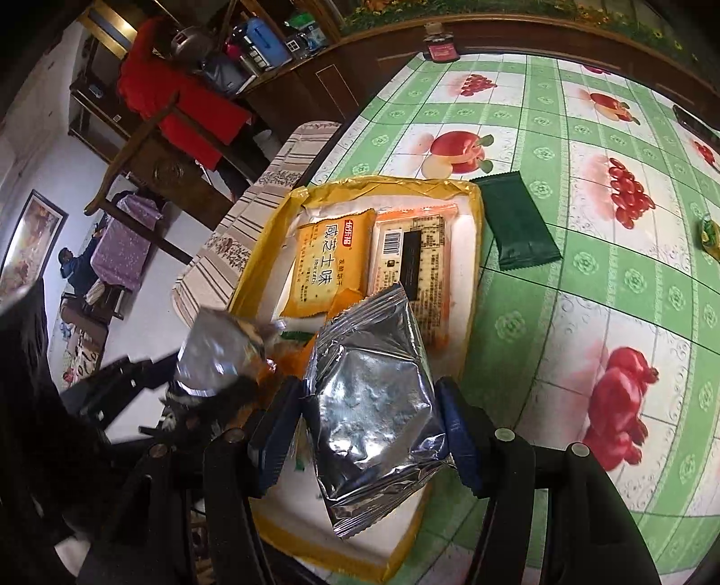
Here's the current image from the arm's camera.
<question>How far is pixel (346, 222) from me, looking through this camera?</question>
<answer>0.24 metres.</answer>
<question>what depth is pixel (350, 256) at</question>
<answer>0.23 metres.</answer>
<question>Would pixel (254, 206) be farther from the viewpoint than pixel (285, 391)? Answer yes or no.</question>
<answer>Yes.</answer>
